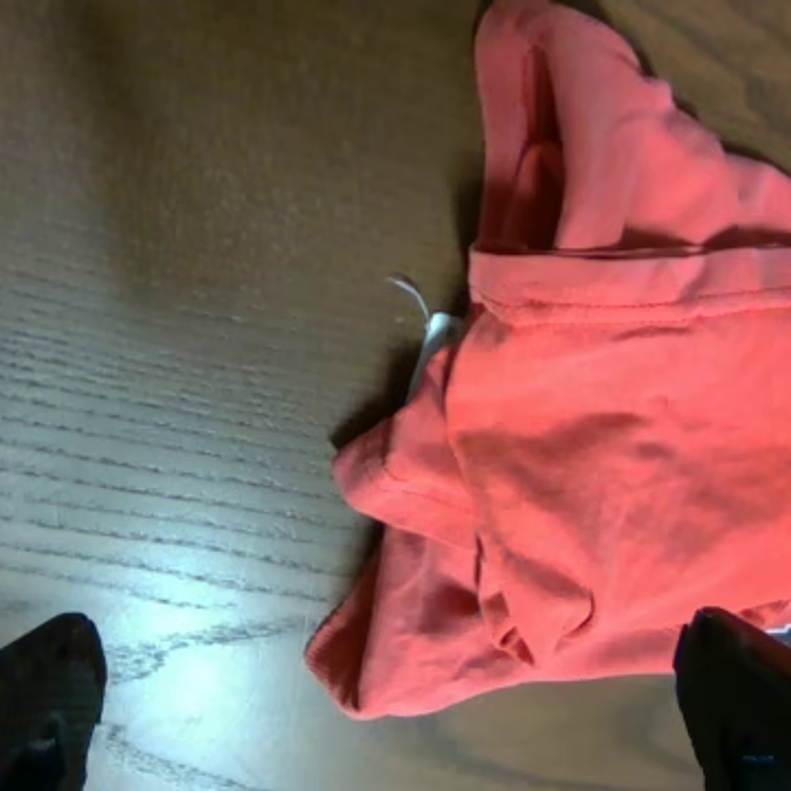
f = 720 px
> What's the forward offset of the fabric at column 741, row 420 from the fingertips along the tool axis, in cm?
Approx. 13.5 cm
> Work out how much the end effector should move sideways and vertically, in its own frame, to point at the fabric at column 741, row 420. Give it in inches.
4.5 in right, then 1.5 in down
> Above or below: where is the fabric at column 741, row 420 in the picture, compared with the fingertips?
Above
